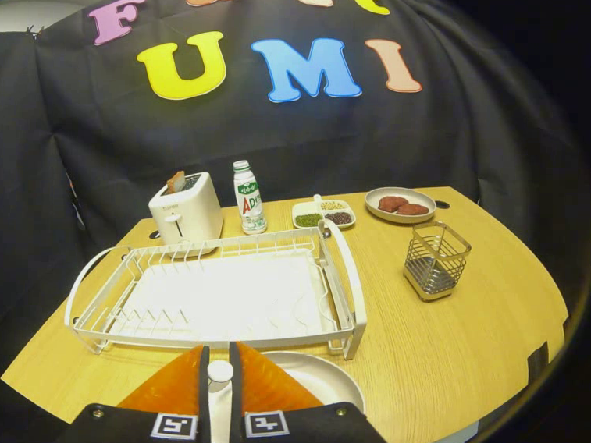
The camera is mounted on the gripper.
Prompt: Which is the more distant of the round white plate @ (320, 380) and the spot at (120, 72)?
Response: The spot at (120, 72) sits farther back.

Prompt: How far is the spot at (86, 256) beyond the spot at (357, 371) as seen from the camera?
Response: About 21.9 inches further away.

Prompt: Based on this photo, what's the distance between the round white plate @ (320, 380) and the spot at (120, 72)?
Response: Around 45.2 inches, point to point.

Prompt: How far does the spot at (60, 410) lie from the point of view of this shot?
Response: Somewhere near 5.0 inches.

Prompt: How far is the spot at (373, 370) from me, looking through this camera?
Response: About 9.2 inches from the camera.

